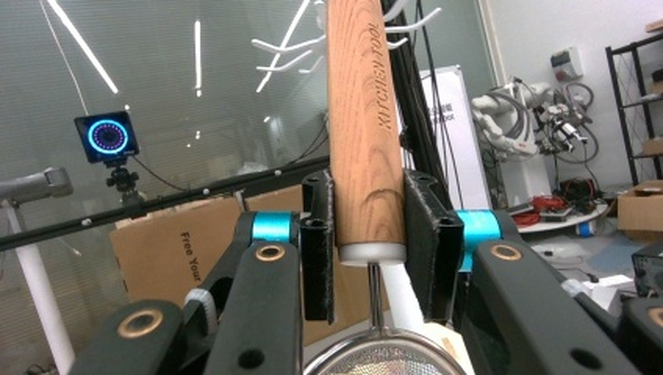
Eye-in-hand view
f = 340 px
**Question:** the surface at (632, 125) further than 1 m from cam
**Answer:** Yes

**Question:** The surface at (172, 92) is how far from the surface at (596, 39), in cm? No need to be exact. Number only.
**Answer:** 321

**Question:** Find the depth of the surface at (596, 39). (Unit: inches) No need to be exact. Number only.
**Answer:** 97

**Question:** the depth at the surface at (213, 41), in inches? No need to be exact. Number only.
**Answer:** 110

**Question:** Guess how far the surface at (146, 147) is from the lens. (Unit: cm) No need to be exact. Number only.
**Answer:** 261

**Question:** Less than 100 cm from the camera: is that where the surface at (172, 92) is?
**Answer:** No

